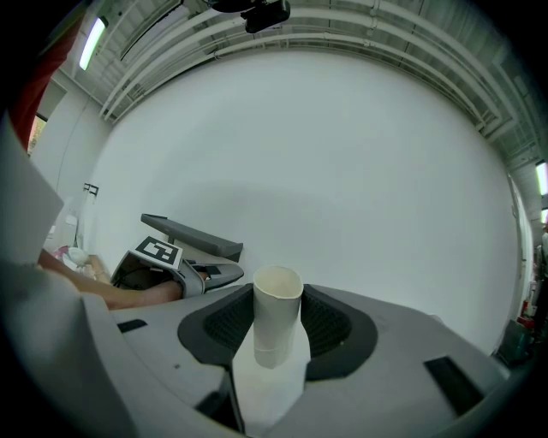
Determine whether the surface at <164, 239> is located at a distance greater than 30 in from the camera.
No
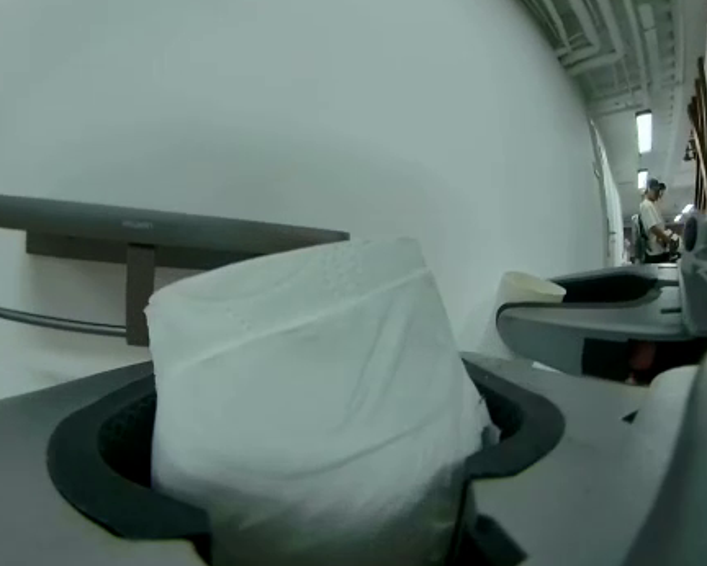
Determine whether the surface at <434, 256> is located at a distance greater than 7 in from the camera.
Yes
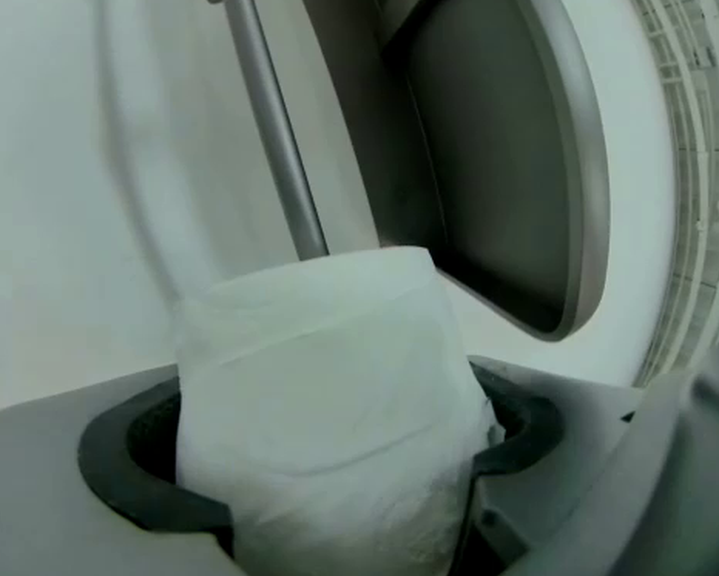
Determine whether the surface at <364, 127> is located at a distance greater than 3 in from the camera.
Yes
